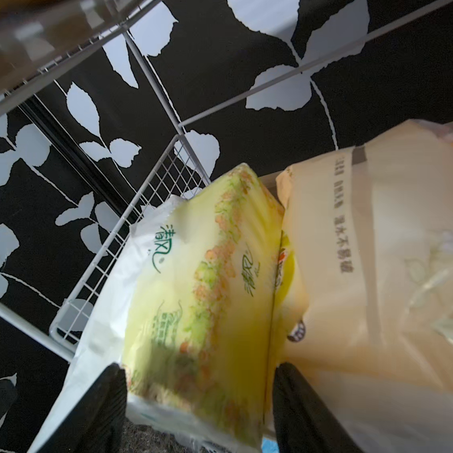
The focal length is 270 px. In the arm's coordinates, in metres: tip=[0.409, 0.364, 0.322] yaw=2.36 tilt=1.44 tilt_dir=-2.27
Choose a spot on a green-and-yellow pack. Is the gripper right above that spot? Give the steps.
Green-and-yellow pack: at (202, 306)
Spot straight below the gripper: (197, 373)
Offset right in the picture ≈ 0.009 m
Offset up in the picture ≈ 0.017 m
Picture right, in the arm's axes = (cos(yaw), sin(yaw)) = (cos(2.36), sin(2.36)) = (-0.710, 0.704)
Picture up, in the arm's axes = (-sin(yaw), cos(yaw)) = (-0.704, -0.710)
Move = offset right × picture right + offset up × picture up = 0.009 × (-0.710, 0.704) + 0.017 × (-0.704, -0.710) = (-0.018, -0.006) m
Target = tip + move = (0.409, 0.364) + (-0.018, -0.006) = (0.391, 0.358) m
Distance to move = √((-0.018)² + (-0.006)²) = 0.019 m
Lined up (within 0.02 m)? 0.019 < 0.02, so yes
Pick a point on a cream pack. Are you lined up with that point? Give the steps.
Cream pack: at (418, 264)
Spot straight below the gripper: (197, 373)
Offset right in the picture ≈ 0.076 m
Offset up in the picture ≈ 0.007 m
Picture right, in the arm's axes = (cos(yaw), sin(yaw)) = (cos(2.36), sin(2.36)) = (-0.710, 0.704)
Picture up, in the arm's axes = (-sin(yaw), cos(yaw)) = (-0.704, -0.710)
Move = offset right × picture right + offset up × picture up = 0.076 × (-0.710, 0.704) + 0.007 × (-0.704, -0.710) = (-0.059, 0.049) m
Target = tip + move = (0.409, 0.364) + (-0.059, 0.049) = (0.350, 0.413) m
Distance to move = √((-0.059)² + 0.049²) = 0.077 m
Lined up (within 0.02 m)? 0.077 ≥ 0.02, so no
